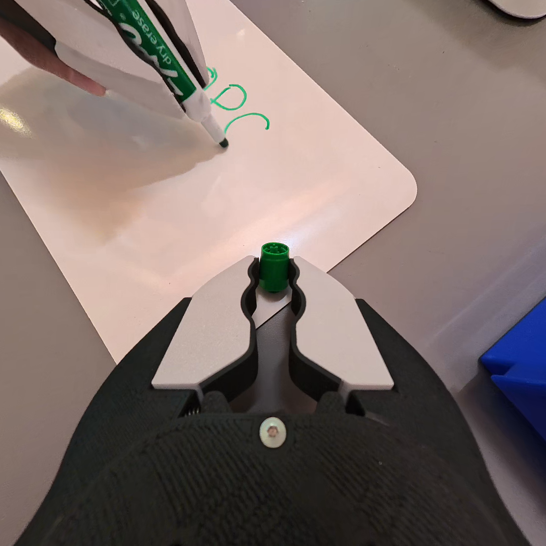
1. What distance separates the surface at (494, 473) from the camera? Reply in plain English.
Estimated at 12.4 cm.
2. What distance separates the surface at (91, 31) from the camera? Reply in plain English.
Estimated at 10.0 cm.
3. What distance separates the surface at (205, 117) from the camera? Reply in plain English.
Estimated at 14.4 cm.
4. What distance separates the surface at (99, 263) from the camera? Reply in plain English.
Estimated at 14.6 cm.
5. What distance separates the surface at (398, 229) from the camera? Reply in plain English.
Estimated at 15.9 cm.
